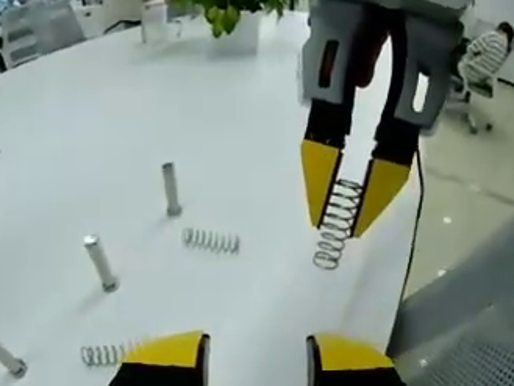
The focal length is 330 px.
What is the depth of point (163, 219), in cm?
32.7
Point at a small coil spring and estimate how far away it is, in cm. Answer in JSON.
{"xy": [211, 241], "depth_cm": 30.7}
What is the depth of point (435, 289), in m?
0.23
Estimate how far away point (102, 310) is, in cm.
23.4
